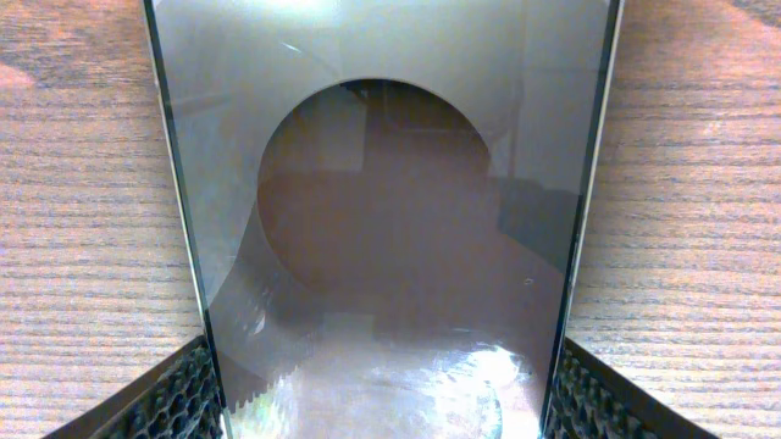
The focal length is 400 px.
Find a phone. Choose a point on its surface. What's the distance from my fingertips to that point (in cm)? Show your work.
Where the fingertips would meet: pixel (389, 360), depth ≈ 9.5 cm
Phone: pixel (383, 123), depth ≈ 7.0 cm
Ahead = object depth − fingertip depth = 7.0 − 9.5 = -2.5 cm
Right of the fingertips ≈ -0.1 cm
Down from the fingertips ≈ -5.1 cm
Distance = √(ahead² + right² + down²) = √((-2.5)² + (-0.1)² + (-5.1)²) = 5.7 cm
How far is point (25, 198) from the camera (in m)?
0.087
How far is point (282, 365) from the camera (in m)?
0.088
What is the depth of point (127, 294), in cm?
9.5
